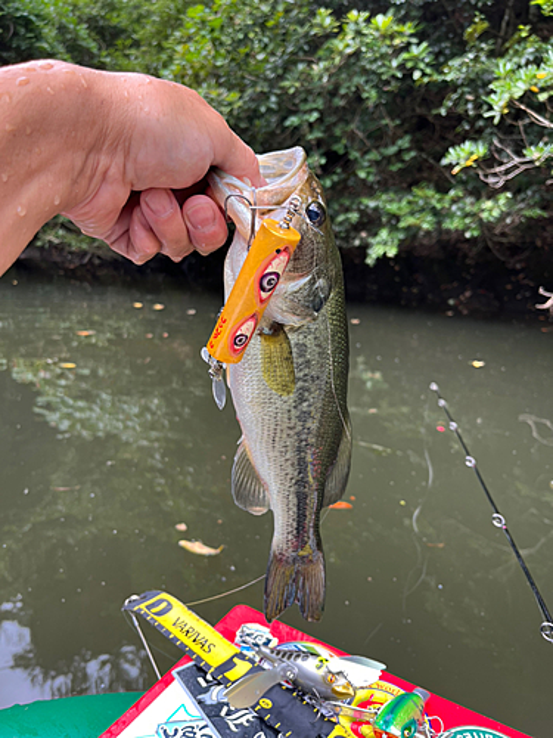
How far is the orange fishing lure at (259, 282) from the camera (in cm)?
28.9
